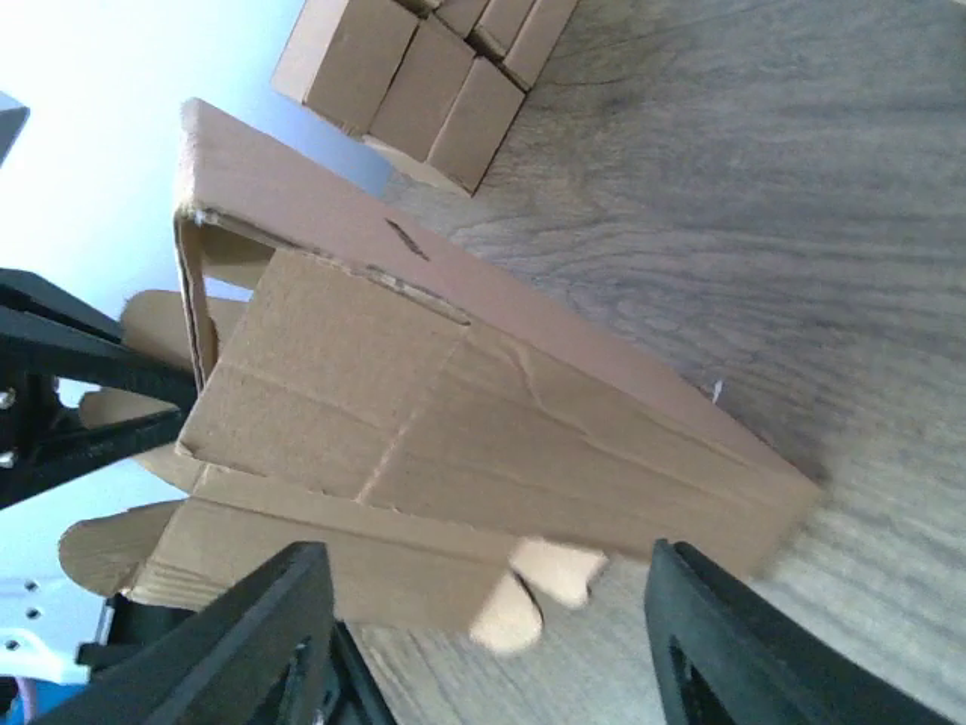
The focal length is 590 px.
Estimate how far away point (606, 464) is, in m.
0.159
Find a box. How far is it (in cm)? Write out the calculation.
Location: (545, 23)
Endpoints: (521, 29), (553, 46)
Span in pixels = √((553 - 521)² + (46 - 29)²) = 36 px
True span ≈ 3.1 cm
Depth = focal length × true span / span in pixels = 590 × 3.1 / 36 = 50.8 cm
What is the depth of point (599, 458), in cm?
15.7
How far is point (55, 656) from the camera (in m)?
0.355
